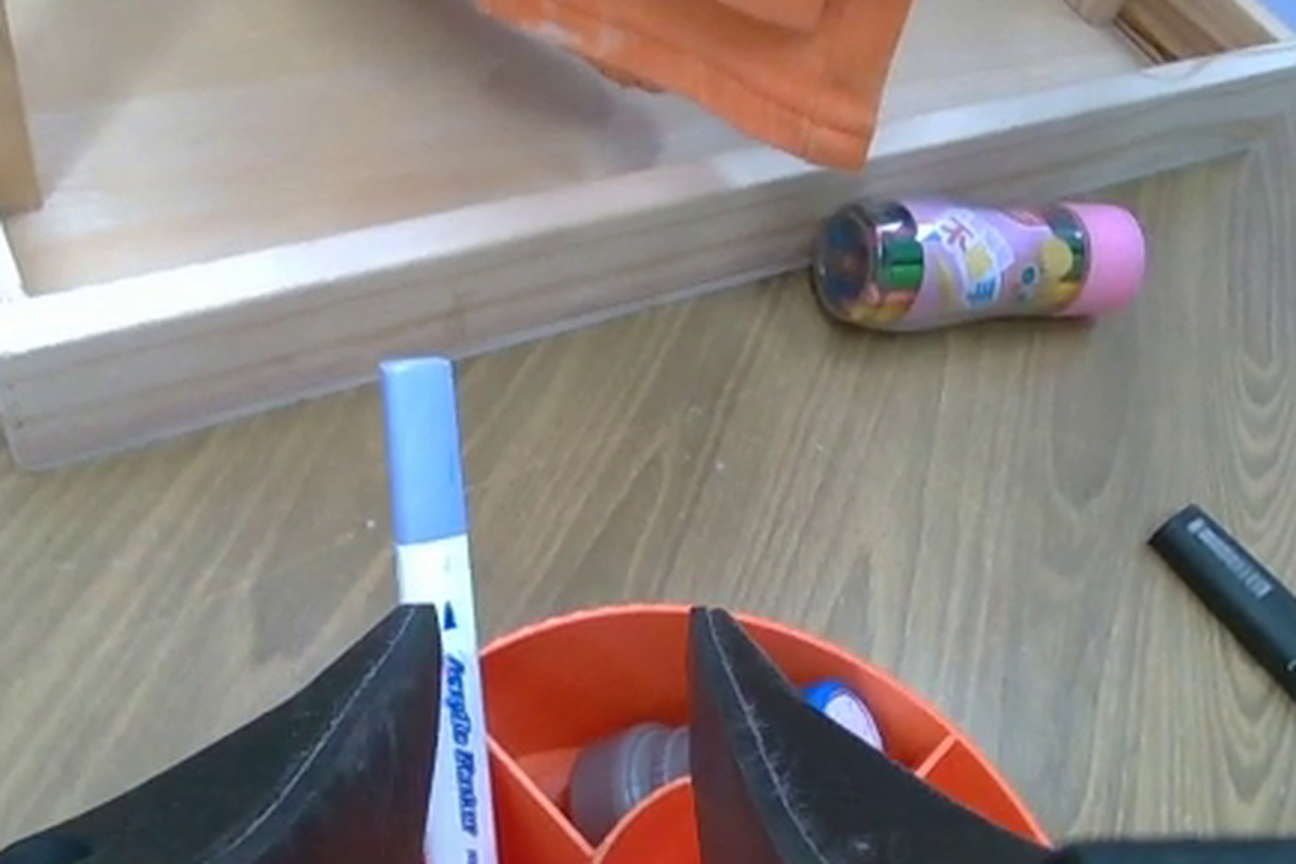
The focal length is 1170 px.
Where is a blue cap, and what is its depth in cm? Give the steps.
Position in the image: (415, 385)
Edges: (415, 358), (431, 542)
Span in the image = sqrt((431 - 415)**2 + (542 - 358)**2) = 185 px
Actual span ~ 3.1 cm
Depth = focal length * actual span / span in the image = 1170 * 3.1 / 185 = 19.6 cm
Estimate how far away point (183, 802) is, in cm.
8.5
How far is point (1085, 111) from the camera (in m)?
0.456
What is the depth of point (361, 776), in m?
0.100
